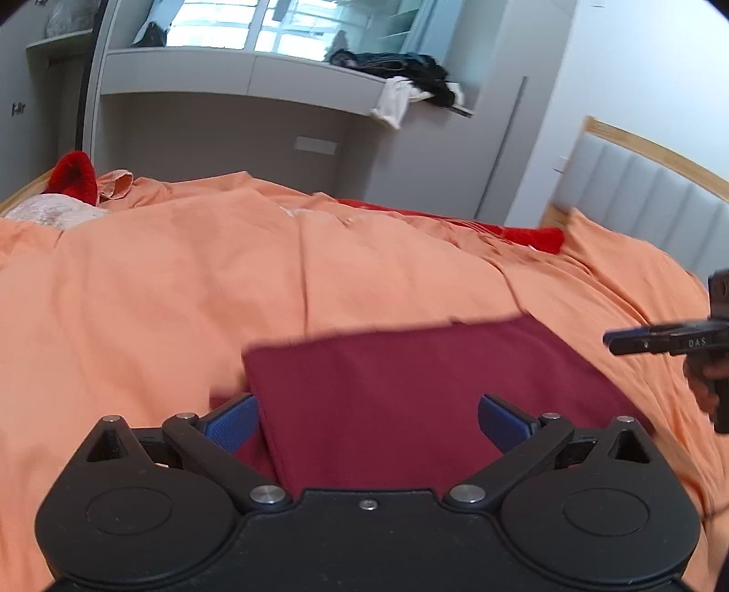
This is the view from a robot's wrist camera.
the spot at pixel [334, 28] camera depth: 2.19m
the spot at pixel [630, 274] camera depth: 0.69m
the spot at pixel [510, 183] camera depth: 1.93m
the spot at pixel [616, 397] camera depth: 0.33m
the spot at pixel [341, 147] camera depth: 1.98m
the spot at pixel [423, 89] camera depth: 1.37m
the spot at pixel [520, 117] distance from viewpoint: 1.64m
